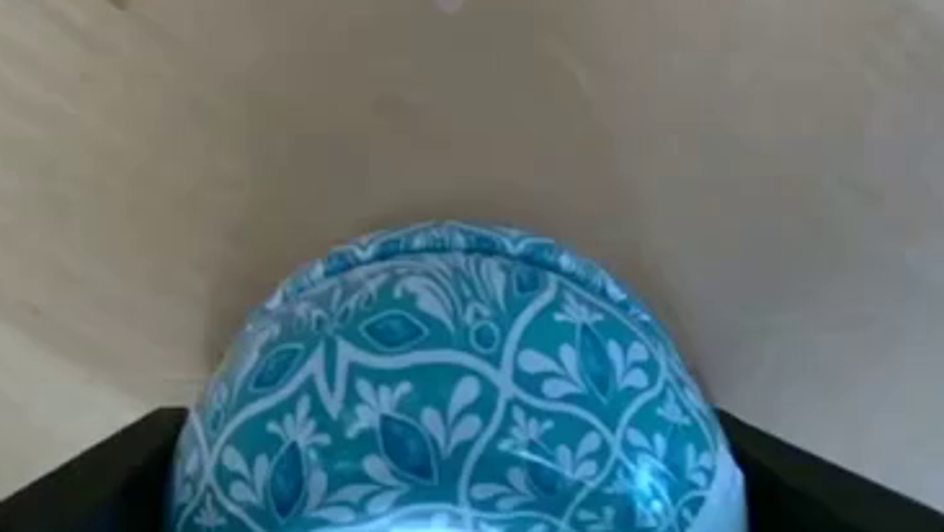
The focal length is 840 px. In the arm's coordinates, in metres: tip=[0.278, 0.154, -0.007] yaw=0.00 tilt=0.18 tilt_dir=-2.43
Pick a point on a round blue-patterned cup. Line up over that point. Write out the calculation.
Round blue-patterned cup: pixel (452, 520)
Spot straight below the gripper: (446, 446)
Offset right in the image ≈ 0.002 m
Offset up in the image ≈ 0.016 m (measured in the arm's xy plane; from this camera angle, the point appears below the landing spot)
Image right, in the arm's axes = (cos(yaw), sin(yaw)) = (cos(0.00), sin(0.00)) = (1.000, 0.000)
Image up, in the arm's axes = (-sin(yaw), cos(yaw)) = (0.000, 1.000)
Move = offset right × image right + offset up × image up = 0.002 × (1.000, 0.000) + 0.016 × (0.000, 1.000) = (0.002, 0.016) m
Goal = tip + move = (0.278, 0.154) + (0.002, 0.016) = (0.280, 0.170) m
Length of the move = √(0.002² + 0.016²) = 0.016 m
Lined up before moving (within 0.02 m)? 0.016 < 0.02, so yes
